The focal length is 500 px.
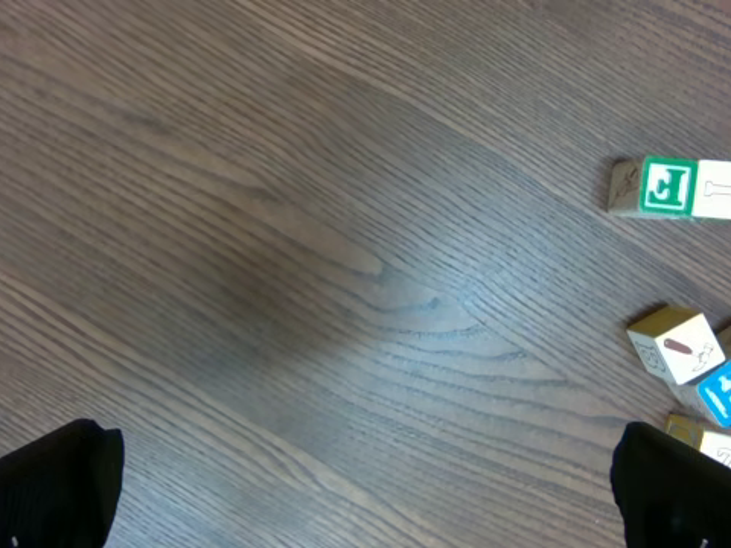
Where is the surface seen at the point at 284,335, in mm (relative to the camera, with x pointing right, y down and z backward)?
(-49, 37, -295)

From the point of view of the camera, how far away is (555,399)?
0.31m

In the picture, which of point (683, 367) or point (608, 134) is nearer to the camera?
point (683, 367)

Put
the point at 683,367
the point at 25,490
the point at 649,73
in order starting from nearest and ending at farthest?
the point at 25,490, the point at 683,367, the point at 649,73

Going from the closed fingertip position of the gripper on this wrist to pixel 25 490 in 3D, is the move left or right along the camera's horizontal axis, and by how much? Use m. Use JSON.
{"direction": "left", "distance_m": 0.049}

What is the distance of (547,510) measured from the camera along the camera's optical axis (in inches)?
12.19

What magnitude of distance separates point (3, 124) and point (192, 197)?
11.7 cm

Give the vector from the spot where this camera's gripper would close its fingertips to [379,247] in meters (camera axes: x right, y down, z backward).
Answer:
(0.012, -0.050, -0.200)

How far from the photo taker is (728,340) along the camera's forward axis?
0.968 feet

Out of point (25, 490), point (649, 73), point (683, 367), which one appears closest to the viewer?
point (25, 490)

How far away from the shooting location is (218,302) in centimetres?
29.2

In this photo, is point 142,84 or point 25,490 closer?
point 25,490

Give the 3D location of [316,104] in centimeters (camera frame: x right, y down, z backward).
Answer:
(-2.9, -9.9, -28.8)

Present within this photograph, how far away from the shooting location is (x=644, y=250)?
304 millimetres

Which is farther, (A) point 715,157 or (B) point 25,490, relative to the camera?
(A) point 715,157

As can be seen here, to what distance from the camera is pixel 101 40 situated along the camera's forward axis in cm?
28.0

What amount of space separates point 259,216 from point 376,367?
114 mm

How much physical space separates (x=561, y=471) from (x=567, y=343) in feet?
0.26

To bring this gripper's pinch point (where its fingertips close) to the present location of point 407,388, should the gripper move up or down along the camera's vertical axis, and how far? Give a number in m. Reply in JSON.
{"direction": "down", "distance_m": 0.036}

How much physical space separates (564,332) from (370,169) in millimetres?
153

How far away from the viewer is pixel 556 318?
0.994 feet

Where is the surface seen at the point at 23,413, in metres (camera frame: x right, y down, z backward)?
(-0.206, 0.084, -0.289)

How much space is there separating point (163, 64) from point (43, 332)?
6.84 inches

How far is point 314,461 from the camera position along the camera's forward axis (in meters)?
0.30

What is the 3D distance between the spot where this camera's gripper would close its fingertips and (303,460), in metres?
0.22

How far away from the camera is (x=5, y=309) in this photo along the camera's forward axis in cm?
28.5

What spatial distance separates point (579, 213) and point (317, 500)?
236 millimetres
